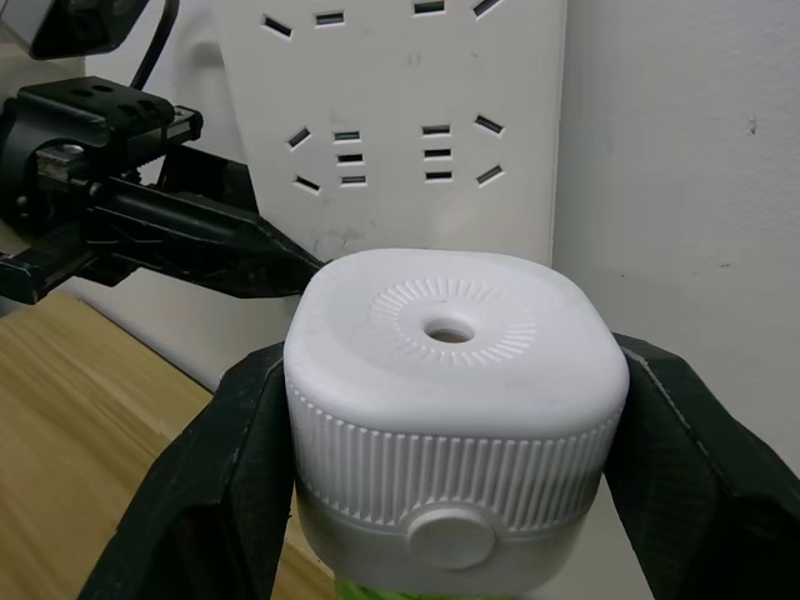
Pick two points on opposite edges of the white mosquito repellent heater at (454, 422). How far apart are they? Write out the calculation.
Actual span ≈ 4.8 cm
Edges: (292, 417), (614, 427)
Span in pixels = sqrt((614 - 292)^2 + (427 - 417)^2) = 322 px
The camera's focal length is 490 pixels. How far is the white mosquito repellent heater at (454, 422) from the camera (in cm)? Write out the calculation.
Depth = focal length * actual span / span in pixels = 490 * 4.8 / 322 = 7.3 cm
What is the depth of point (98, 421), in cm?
41.6
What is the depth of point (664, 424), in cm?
7.0
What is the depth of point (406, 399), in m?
0.067
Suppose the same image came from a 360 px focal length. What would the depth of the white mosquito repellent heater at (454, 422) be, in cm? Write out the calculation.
Depth = focal length * actual span / span in pixels = 360 * 4.8 / 322 = 5.4 cm
